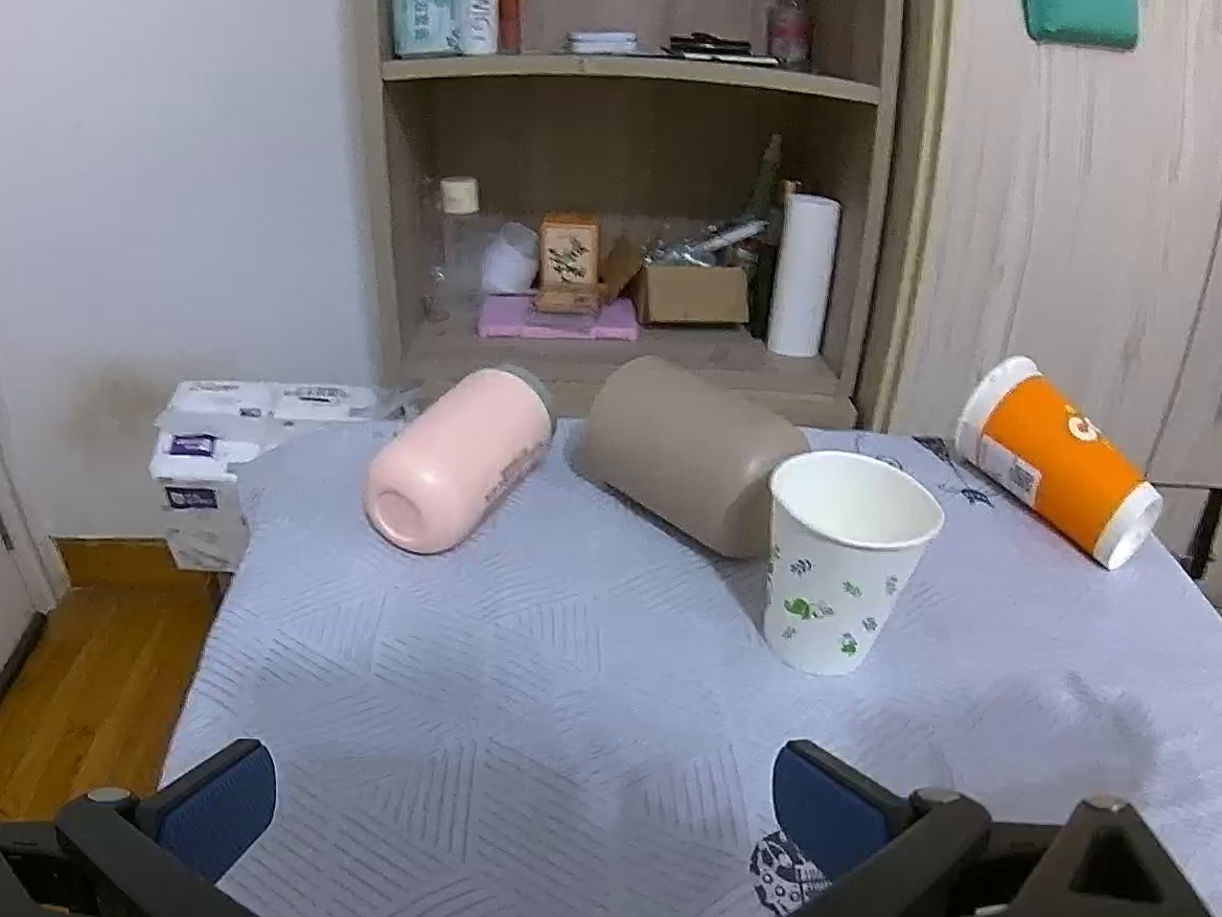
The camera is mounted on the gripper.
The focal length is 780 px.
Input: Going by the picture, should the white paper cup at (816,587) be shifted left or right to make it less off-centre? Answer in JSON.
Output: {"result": "left"}
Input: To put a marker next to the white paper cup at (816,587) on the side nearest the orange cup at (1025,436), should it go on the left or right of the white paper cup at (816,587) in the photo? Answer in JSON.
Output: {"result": "right"}
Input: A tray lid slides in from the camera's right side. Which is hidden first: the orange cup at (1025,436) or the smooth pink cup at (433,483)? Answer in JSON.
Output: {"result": "the orange cup"}
